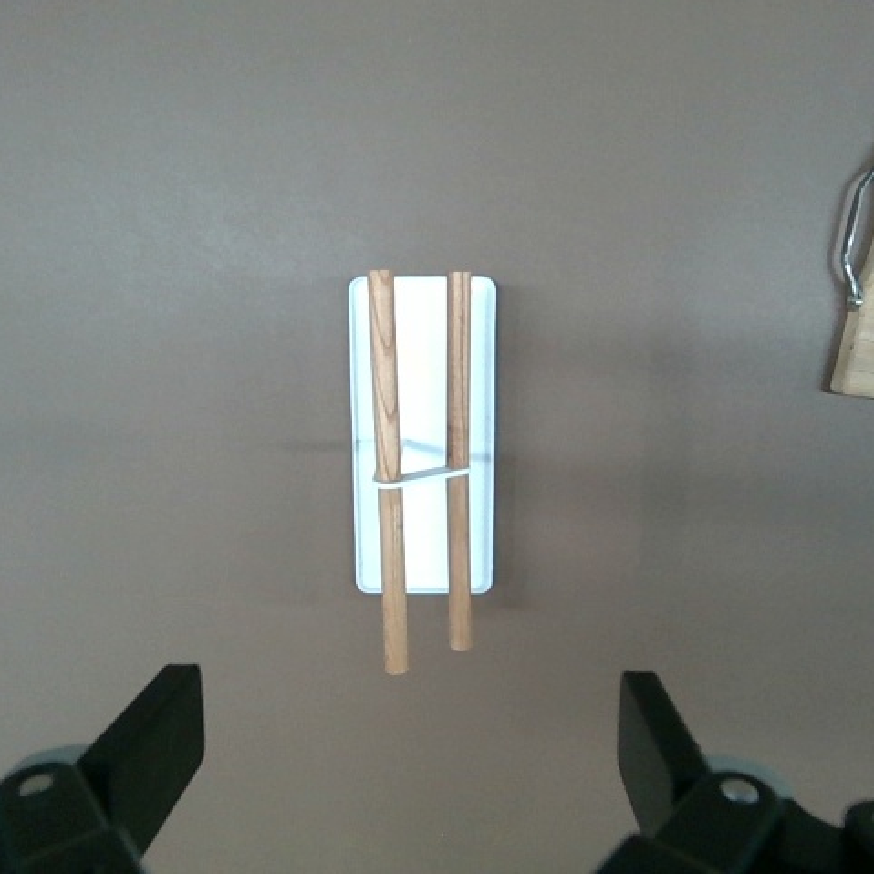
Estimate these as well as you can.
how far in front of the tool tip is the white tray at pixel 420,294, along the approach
36.2 cm.
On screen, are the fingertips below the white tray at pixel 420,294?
Yes.
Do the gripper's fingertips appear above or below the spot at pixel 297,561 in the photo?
Below.
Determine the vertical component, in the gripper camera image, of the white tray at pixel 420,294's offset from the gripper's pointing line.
Up by 13.9 cm.
